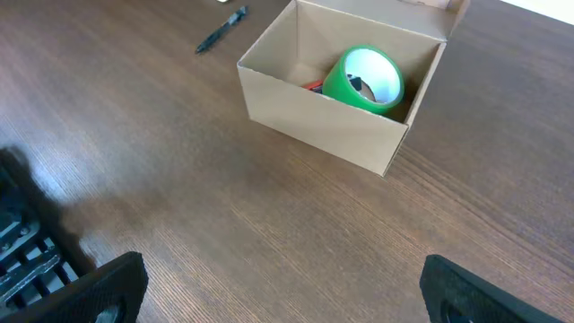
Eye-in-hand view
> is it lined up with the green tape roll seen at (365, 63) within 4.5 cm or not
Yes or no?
No
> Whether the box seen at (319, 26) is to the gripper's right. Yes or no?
Yes
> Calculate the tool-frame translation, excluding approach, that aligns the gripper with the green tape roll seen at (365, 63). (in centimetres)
10.0 right, 3.1 up
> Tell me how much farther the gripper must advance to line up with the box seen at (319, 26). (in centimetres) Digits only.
36.7
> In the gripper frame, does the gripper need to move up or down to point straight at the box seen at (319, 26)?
up
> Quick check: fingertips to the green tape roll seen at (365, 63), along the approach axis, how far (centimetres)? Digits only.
31.2
